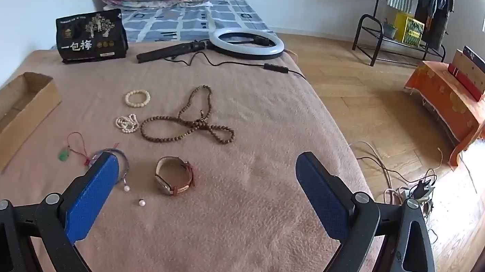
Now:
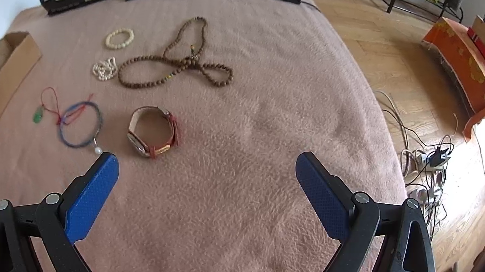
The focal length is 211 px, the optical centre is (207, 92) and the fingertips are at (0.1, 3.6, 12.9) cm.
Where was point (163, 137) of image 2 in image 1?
[182, 180]
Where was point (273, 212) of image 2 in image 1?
[268, 232]
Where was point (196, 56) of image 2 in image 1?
[205, 119]
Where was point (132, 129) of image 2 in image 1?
[157, 173]
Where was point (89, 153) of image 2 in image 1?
[119, 190]
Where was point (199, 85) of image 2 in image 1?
[208, 142]
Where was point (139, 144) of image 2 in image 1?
[165, 184]
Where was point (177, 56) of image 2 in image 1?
[190, 119]
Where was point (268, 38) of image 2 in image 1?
[261, 105]
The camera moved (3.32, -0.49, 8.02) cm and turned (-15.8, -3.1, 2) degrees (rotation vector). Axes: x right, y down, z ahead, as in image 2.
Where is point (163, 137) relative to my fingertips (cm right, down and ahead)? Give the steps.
In image 1: (182, 180)
Lens distortion: small
Without the rotation = (182, 180) rotated by (15.8, 3.1, -2) degrees = (197, 118)
Parallax in x = 197 - 163 = 34 px
Pixels from centre = 197 - 207 = -10 px
Depth = (focal length * move right - pixels from centre * move ahead) / parallax = (211 * 3.32 - (-10) * 8.02) / 34 = (700.52 - (-80.2)) / 34 = 780.72 / 34 = 23.0 cm
Right of the camera ~ -5.0 cm
Down from the camera ~ 5.1 cm
From the fingertips = (right, down, depth) - fingertips = (-5.0, 5.1, 23.0) - (0.1, 3.6, 12.9) = (-5.1, 1.5, 10.1) cm
Between the fingers? no
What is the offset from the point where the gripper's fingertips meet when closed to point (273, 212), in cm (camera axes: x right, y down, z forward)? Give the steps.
In image 1: (268, 232)
Lens distortion: too large to triangulate
Depth by eye ~ 17.3 cm
Right of the camera ~ 6.4 cm
Down from the camera ~ 11.6 cm
From the fingertips = (right, down, depth) - fingertips = (6.4, 11.6, 17.3) - (0.1, 3.6, 12.9) = (6.3, 8.0, 4.4) cm
Between the fingers? no
